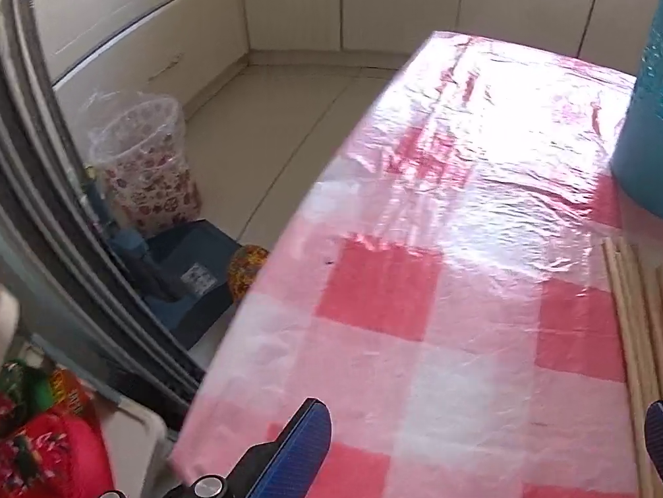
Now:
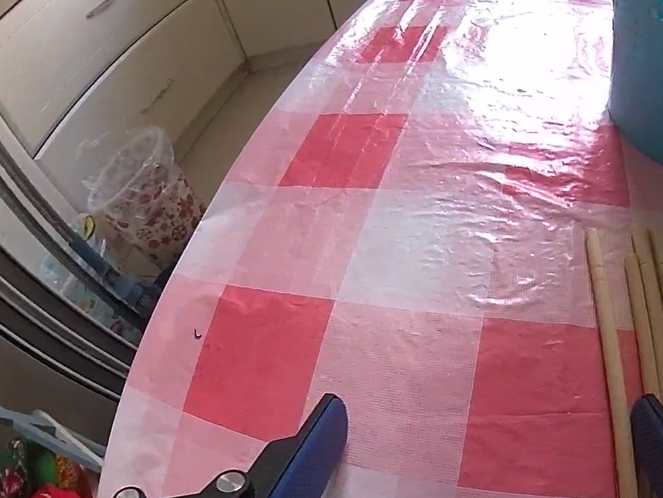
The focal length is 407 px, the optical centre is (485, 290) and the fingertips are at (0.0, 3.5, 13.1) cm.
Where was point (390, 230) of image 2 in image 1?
[476, 217]
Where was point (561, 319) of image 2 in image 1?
[587, 283]
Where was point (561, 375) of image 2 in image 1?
[588, 312]
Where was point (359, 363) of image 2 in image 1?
[467, 292]
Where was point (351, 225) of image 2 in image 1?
[448, 209]
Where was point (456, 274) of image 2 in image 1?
[523, 250]
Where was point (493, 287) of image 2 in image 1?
[546, 260]
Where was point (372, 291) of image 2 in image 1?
[469, 252]
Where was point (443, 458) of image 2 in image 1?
[525, 350]
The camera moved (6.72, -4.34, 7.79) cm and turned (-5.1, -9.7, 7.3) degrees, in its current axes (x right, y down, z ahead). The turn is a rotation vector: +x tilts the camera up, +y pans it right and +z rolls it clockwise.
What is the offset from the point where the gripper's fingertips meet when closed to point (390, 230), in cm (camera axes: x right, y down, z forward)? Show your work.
In image 1: (476, 217)
Lens distortion: small
Without the rotation = (476, 217) rotated by (5.1, 9.7, -7.3) degrees = (534, 175)
Shift in x = 534 − 390 = 144 px
Pixels from centre = 534 − 485 = 49 px
Depth = (focal length × move right − pixels from centre × move ahead) / shift = (407 × 6.72 − 49 × 7.79) / 144 = (2735.04 − 381.71) / 144 = 2353.33 / 144 = 16.3 cm
Right of the camera = (x − centre x) × depth / focal length = (390 − 485) × 16.3 / 407 = -3.8 cm
Down from the camera = (y − centre y) × depth / focal length = (230 − 290) × 16.3 / 407 = -2.4 cm
From the fingertips = (right, down, depth) − fingertips = (-3.8, -2.4, 16.3) − (0.0, 3.5, 13.1) = (-3.8, -5.9, 3.2) cm
Would closing now pinch that exact spot? no
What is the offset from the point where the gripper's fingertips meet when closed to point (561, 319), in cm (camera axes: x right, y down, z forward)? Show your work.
In image 1: (587, 283)
Lens distortion: small
Without the rotation = (587, 283) rotated by (5.1, 9.7, -7.3) degrees = (661, 227)
Shift in x = 661 − 561 = 100 px
Pixels from centre = 661 − 485 = 176 px
Depth = (focal length × move right − pixels from centre × move ahead) / shift = (407 × 6.72 − 176 × 7.79) / 100 = (2735.04 − 1371.04) / 100 = 1364 / 100 = 13.6 cm
Right of the camera = (x − centre x) × depth / focal length = (561 − 485) × 13.6 / 407 = 2.5 cm
Down from the camera = (y − centre y) × depth / focal length = (319 − 290) × 13.6 / 407 = 1.0 cm
From the fingertips = (right, down, depth) − fingertips = (2.5, 1.0, 13.6) − (0.0, 3.5, 13.1) = (2.5, -2.5, 0.5) cm
Would closing now pinch that exact spot? no
